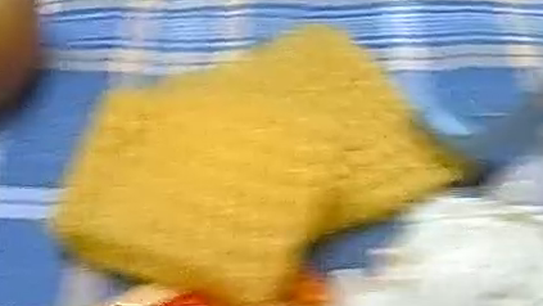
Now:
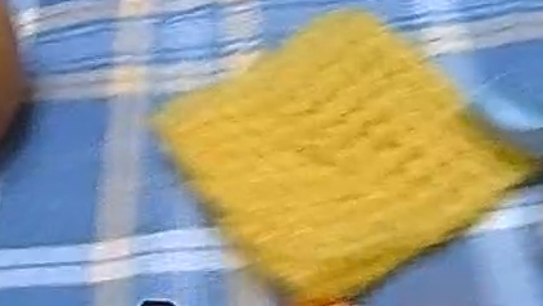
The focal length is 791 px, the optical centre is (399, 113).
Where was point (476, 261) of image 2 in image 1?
[403, 241]
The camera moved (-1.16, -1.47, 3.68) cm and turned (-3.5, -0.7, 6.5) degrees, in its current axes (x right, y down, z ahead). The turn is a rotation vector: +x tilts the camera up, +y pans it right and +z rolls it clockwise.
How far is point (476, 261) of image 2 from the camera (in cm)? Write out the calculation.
In image 1: (403, 241)
Lens distortion: small
With the camera's turn undone = (403, 241) rotated by (3.5, 0.7, -6.5) degrees = (424, 190)
Disparity in y = 190 - 261 = -71 px
Pixels from centre = 190 - 113 = 77 px
Depth = (focal length × move down - pixels from centre × move ahead) / disparity = (791 × (-1.47) - 77 × 3.68) / (-71) = (-1162.77 - 283.36) / (-71) = -1446.13 / (-71) = 20.4 cm
